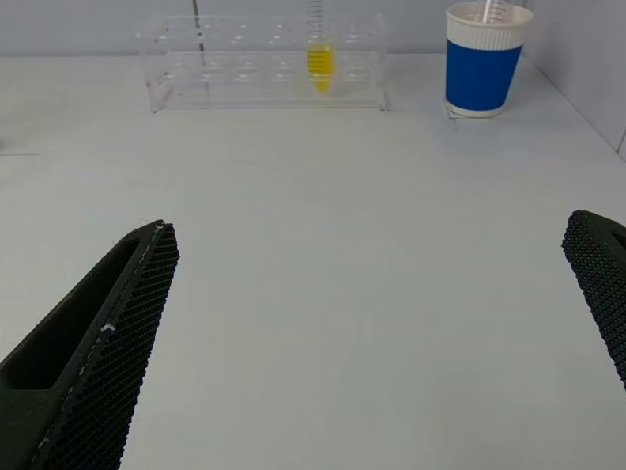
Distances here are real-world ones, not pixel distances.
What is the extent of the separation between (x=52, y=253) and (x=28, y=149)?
6.57 inches

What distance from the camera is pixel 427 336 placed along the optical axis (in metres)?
0.279

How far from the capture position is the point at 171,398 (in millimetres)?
252

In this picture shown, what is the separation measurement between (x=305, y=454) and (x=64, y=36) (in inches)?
25.22

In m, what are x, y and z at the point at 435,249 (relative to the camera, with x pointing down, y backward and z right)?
(0.010, -0.341, 0.082)

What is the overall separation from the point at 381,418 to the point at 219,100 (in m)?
0.393

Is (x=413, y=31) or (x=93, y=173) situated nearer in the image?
(x=93, y=173)

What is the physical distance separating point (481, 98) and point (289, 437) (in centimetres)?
37.5

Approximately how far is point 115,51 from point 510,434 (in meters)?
0.652

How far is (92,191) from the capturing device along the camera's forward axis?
0.409 meters

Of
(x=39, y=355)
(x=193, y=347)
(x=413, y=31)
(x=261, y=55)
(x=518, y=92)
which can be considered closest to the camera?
(x=39, y=355)

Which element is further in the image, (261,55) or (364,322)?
(261,55)

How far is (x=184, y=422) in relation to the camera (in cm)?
24.1

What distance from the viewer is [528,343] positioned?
273 mm

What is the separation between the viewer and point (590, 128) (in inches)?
18.94

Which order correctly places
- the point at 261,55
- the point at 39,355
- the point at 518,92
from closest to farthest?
the point at 39,355, the point at 261,55, the point at 518,92

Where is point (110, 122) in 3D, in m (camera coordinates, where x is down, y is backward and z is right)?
(-0.108, -0.508, -0.195)

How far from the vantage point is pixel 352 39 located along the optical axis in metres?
0.658

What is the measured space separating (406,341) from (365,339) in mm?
22

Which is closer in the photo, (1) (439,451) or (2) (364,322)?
(1) (439,451)

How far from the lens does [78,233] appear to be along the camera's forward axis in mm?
363

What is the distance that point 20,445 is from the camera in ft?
0.220

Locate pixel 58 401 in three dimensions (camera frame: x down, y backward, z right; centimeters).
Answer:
(2.4, -7.4, -3.6)
